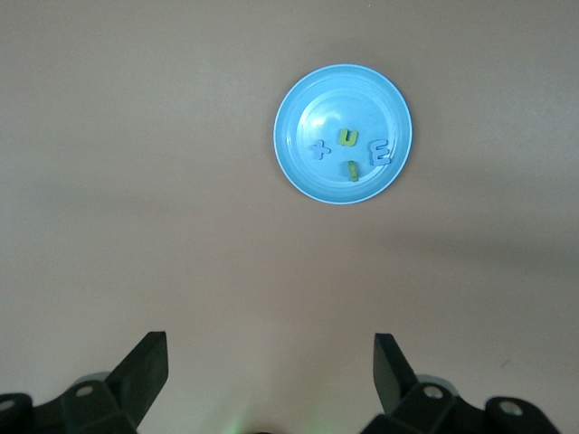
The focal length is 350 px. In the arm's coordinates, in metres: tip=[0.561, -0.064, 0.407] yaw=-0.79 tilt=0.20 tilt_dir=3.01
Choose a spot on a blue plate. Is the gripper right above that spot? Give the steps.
Blue plate: pixel (344, 134)
Spot straight below the gripper: (327, 205)
Error right in the picture ≈ 0.026 m
Error up in the picture ≈ 0.111 m
Picture right, in the arm's axes = (cos(yaw), sin(yaw)) = (cos(-0.79), sin(-0.79)) = (0.704, -0.710)
Picture up, in the arm's axes = (-sin(yaw), cos(yaw)) = (0.710, 0.704)
Move = error right × picture right + error up × picture up = 0.026 × (0.704, -0.710) + 0.111 × (0.710, 0.704) = (0.097, 0.060) m
Goal = tip + move = (0.561, -0.064) + (0.097, 0.060) = (0.658, -0.004) m
Distance to move = √(0.097² + 0.060²) = 0.114 m
Lined up (within 0.02 m)? 0.114 ≥ 0.02, so no
